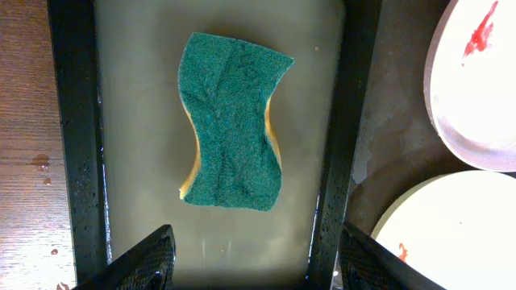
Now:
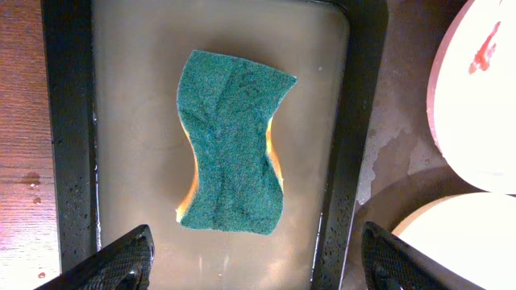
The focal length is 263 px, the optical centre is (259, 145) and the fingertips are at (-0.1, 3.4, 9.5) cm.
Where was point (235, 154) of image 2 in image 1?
[235, 134]
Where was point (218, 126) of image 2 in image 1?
[218, 106]
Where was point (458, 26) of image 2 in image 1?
[455, 6]
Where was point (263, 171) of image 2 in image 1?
[262, 150]
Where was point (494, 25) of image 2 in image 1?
[492, 4]
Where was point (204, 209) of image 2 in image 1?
[206, 187]
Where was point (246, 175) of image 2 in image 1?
[245, 153]
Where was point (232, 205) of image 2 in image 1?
[233, 183]
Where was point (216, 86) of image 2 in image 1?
[215, 67]
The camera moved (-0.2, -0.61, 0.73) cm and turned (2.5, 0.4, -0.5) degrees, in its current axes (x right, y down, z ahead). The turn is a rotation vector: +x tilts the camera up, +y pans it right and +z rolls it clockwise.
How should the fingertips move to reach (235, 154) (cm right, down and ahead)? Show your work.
In image 1: (235, 134)
Lens distortion: small
Corrected for the turn = (235, 134) rotated by (-2.5, -0.4, 0.5) degrees = (233, 145)
Parallax in y = 145 - 154 = -9 px, too small to triangulate
Estimated depth: about 16.9 cm
Right of the camera = (x - centre x) * depth / focal length = (235 - 259) * 16.9 / 263 = -1.5 cm
Down from the camera = (y - centre y) * depth / focal length = (154 - 145) * 16.9 / 263 = 0.6 cm
From the fingertips = (right, down, depth) - fingertips = (-1.5, 0.6, 16.9) - (-0.1, 3.4, 9.5) = (-1.4, -2.8, 7.4) cm
Would the fingertips close on that exact spot? no
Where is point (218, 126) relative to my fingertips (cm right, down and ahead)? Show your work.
In image 1: (218, 106)
Lens distortion: small
Corrected for the turn = (218, 106) rotated by (-2.5, -0.4, 0.5) degrees = (217, 117)
Parallax in y = 117 - 126 = -9 px, too small to triangulate
Estimated depth: about 16.5 cm
Right of the camera = (x - centre x) * depth / focal length = (218 - 259) * 16.5 / 263 = -2.6 cm
Down from the camera = (y - centre y) * depth / focal length = (126 - 145) * 16.5 / 263 = -1.2 cm
From the fingertips = (right, down, depth) - fingertips = (-2.6, -1.2, 16.5) - (-0.1, 3.4, 9.5) = (-2.5, -4.6, 7.0) cm
Would the fingertips close on that exact spot? no
